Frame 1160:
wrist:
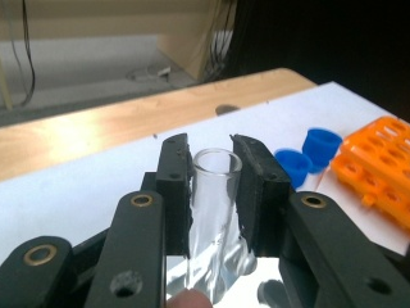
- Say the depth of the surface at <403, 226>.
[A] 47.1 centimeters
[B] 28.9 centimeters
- [B]
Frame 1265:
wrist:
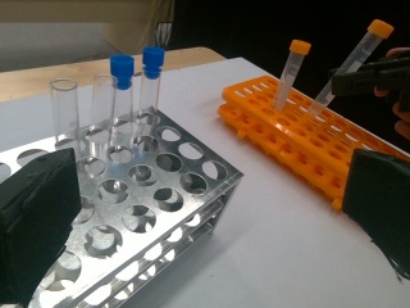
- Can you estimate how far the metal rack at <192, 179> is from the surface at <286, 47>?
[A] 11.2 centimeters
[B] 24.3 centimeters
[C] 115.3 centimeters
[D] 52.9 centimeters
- [C]
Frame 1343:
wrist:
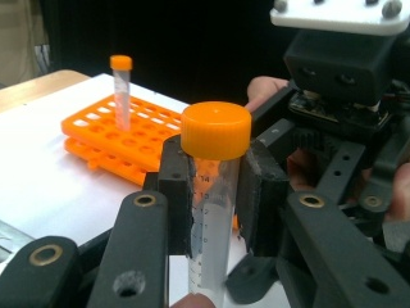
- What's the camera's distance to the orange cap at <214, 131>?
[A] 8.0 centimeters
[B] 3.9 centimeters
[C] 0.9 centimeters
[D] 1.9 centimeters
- [A]
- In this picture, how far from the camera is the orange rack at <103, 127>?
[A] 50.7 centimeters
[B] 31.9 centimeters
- [B]
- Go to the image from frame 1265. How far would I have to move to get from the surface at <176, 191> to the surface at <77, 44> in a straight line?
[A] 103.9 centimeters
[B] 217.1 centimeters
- [B]
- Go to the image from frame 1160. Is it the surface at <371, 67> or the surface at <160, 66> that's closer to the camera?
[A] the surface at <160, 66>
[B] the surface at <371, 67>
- [B]
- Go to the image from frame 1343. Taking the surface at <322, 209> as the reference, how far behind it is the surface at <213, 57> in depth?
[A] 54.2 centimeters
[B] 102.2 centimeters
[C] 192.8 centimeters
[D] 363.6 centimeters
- [B]
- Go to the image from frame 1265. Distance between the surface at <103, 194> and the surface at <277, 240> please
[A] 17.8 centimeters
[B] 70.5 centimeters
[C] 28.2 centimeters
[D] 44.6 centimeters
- [A]
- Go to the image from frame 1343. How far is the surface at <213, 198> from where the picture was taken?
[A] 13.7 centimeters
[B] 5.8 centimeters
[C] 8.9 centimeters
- [C]
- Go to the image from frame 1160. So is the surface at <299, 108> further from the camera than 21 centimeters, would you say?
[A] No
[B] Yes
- [B]
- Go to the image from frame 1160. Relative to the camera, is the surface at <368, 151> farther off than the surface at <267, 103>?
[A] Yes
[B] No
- [B]
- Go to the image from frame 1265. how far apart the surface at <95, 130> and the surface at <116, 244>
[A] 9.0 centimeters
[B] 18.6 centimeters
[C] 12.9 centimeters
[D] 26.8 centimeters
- [A]
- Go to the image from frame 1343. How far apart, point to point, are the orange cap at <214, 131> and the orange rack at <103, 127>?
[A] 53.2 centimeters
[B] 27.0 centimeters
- [B]
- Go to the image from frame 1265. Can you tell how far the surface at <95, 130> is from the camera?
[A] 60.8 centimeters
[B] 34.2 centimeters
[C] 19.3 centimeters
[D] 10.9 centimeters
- [C]
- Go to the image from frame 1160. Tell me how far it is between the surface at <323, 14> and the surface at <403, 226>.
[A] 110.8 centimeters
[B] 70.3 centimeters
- [A]
